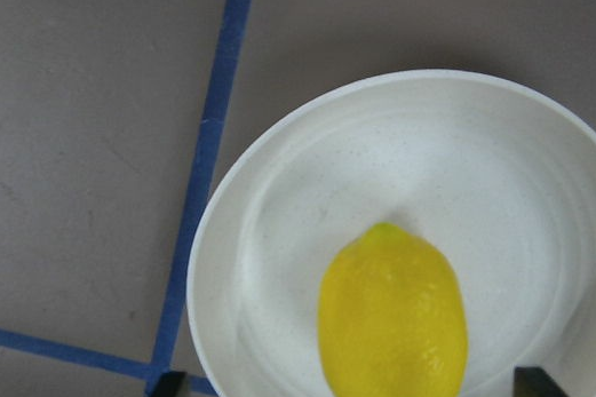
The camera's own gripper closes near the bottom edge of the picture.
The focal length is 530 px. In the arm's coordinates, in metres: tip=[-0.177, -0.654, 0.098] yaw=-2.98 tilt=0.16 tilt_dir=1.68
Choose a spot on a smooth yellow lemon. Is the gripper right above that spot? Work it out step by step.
Smooth yellow lemon: pixel (392, 327)
Going straight down, the gripper lands at: (342, 318)
Error right in the image ≈ 0.017 m
Error up in the image ≈ 0.000 m
Image right, in the arm's axes = (cos(yaw), sin(yaw)) = (cos(-2.98), sin(-2.98)) = (-0.987, -0.161)
Image up, in the arm's axes = (-sin(yaw), cos(yaw)) = (0.161, -0.987)
Move = error right × image right + error up × image up = 0.017 × (-0.987, -0.161) + 0.000 × (0.161, -0.987) = (-0.017, -0.003) m
New position = tip + move = (-0.177, -0.654) + (-0.017, -0.003) = (-0.194, -0.657) m
Length of the move = √((-0.017)² + (-0.003)²) = 0.017 m
Lined up (within 0.02 m)? 0.017 < 0.02, so yes
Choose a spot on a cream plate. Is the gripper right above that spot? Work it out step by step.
Cream plate: pixel (283, 260)
Going straight down, the gripper lands at: (342, 318)
Error right in the image ≈ -0.026 m
Error up in the image ≈ 0.003 m
Image right, in the arm's axes = (cos(yaw), sin(yaw)) = (cos(-2.98), sin(-2.98)) = (-0.987, -0.161)
Image up, in the arm's axes = (-sin(yaw), cos(yaw)) = (0.161, -0.987)
Move = error right × image right + error up × image up = -0.026 × (-0.987, -0.161) + 0.003 × (0.161, -0.987) = (0.026, 0.001) m
New position = tip + move = (-0.177, -0.654) + (0.026, 0.001) = (-0.151, -0.653) m
Length of the move = √(0.026² + 0.001²) = 0.026 m
Lined up (within 0.02 m)? 0.026 ≥ 0.02, so no
